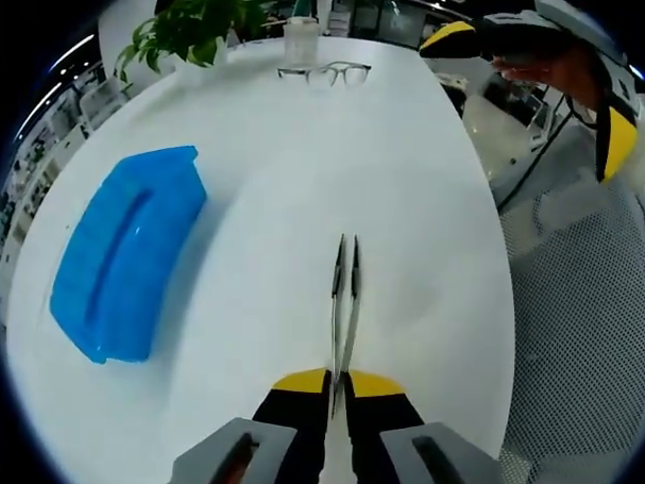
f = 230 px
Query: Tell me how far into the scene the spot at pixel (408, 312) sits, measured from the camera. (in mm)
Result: It's roughly 136 millimetres from the lens.
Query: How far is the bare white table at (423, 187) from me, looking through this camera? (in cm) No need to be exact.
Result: It's 20 centimetres away.
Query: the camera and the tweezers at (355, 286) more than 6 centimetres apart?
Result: Yes
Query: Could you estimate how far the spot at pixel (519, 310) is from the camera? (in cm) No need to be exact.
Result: Estimated at 15 centimetres.
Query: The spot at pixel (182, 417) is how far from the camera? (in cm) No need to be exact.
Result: 9 centimetres or so.
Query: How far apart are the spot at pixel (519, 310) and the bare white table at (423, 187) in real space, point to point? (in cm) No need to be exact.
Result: roughly 16 centimetres
